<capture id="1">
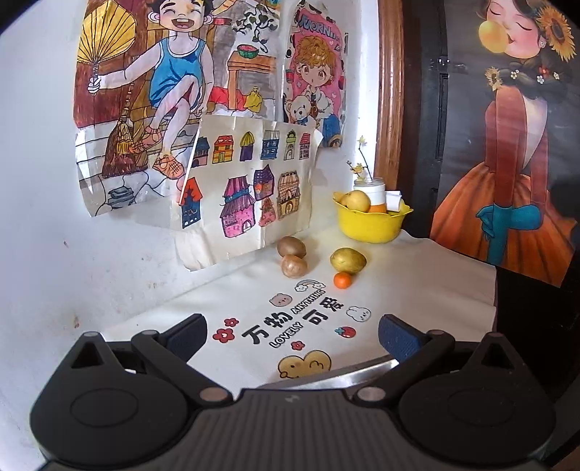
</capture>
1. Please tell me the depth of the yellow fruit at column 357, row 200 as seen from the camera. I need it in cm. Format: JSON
{"value_cm": 61.4}
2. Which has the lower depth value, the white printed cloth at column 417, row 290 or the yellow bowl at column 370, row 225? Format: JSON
{"value": "white printed cloth"}
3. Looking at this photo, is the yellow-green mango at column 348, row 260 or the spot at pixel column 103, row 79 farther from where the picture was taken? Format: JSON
{"value": "yellow-green mango at column 348, row 260"}
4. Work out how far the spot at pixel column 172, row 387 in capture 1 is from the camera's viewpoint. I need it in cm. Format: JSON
{"value_cm": 6.2}
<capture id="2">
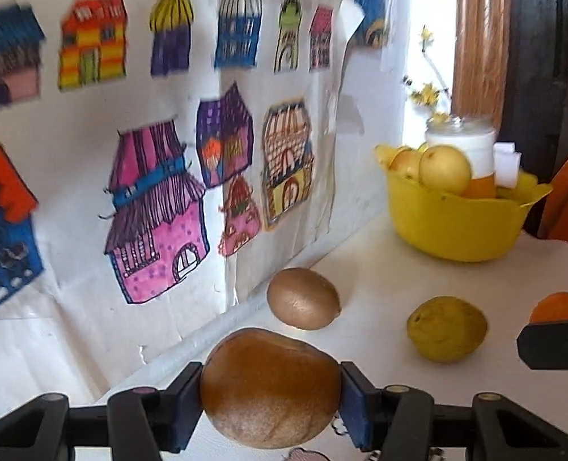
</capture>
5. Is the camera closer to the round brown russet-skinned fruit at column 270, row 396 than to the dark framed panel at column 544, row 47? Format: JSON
{"value": true}
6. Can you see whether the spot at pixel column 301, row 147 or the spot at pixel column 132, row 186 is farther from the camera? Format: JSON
{"value": "spot at pixel column 301, row 147"}
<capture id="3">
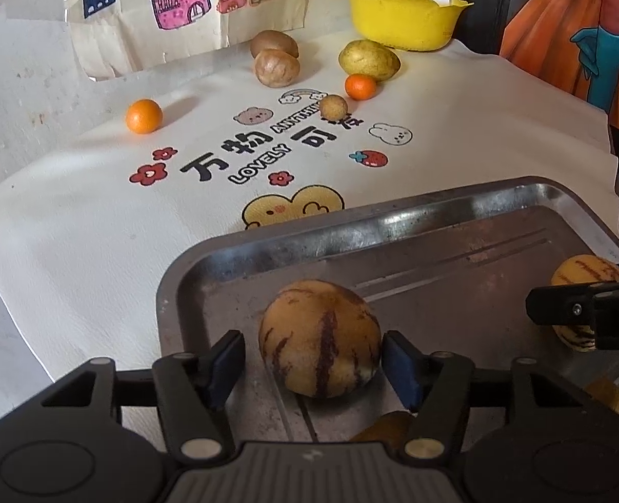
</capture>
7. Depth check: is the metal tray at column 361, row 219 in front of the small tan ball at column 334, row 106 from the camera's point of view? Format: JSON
{"value": true}
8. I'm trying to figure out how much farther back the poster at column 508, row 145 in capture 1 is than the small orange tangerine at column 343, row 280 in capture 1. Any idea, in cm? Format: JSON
{"value_cm": 13.9}
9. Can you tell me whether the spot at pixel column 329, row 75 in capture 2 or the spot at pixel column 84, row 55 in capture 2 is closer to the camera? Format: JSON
{"value": "spot at pixel column 84, row 55 in capture 2"}
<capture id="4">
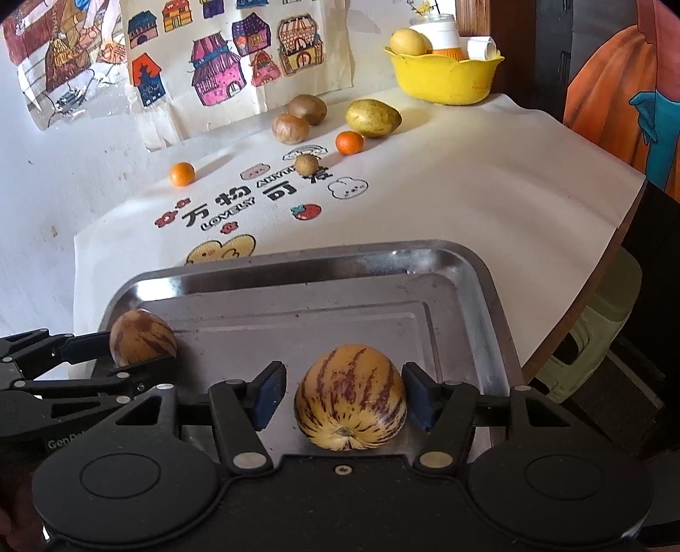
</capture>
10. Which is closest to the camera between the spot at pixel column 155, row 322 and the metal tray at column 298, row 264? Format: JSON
{"value": "spot at pixel column 155, row 322"}
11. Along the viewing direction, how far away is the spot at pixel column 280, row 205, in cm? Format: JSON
{"value_cm": 31.4}
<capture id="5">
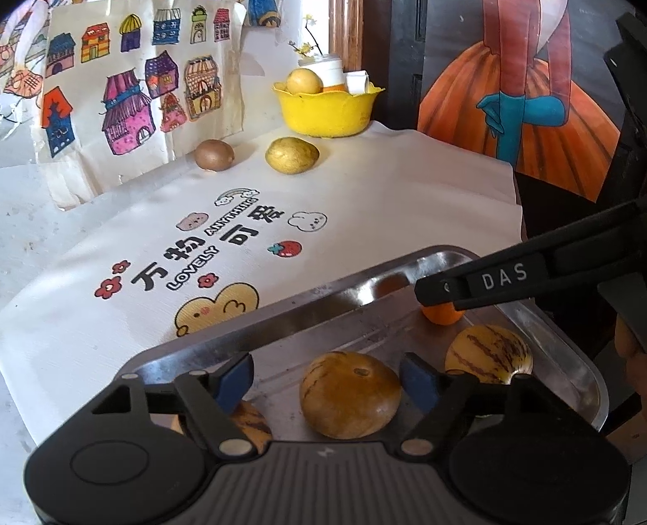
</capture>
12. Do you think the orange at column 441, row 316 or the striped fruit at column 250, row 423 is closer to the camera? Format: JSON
{"value": "striped fruit"}
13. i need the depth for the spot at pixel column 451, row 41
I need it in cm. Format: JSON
{"value_cm": 61.3}
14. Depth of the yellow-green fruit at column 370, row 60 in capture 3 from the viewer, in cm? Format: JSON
{"value_cm": 39.4}
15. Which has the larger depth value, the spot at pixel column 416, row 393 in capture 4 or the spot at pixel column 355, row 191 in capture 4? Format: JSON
{"value": "spot at pixel column 355, row 191 in capture 4"}
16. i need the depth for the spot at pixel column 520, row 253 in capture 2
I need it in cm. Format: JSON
{"value_cm": 49.1}
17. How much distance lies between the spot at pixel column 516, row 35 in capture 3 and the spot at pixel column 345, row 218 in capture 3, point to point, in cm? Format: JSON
{"value_cm": 81.9}
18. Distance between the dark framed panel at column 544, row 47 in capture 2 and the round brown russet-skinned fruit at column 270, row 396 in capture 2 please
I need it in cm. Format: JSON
{"value_cm": 79.1}
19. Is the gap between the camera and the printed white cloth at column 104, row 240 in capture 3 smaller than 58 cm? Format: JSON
{"value": true}
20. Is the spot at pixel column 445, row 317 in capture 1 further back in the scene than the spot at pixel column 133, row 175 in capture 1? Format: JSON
{"value": true}
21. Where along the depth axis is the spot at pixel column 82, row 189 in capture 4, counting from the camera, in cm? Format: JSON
{"value_cm": 33.8}
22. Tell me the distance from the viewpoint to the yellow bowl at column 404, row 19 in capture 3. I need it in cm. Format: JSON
{"value_cm": 47.6}
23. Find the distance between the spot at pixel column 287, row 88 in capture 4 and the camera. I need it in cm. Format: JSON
{"value_cm": 43.2}
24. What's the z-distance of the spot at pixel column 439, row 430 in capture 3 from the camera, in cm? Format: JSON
{"value_cm": 6.6}
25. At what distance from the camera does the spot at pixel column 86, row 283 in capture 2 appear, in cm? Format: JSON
{"value_cm": 22.5}
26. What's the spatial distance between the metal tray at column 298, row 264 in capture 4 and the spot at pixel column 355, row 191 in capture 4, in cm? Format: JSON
{"value_cm": 12.9}
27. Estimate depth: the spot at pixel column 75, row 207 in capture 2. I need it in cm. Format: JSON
{"value_cm": 20.7}
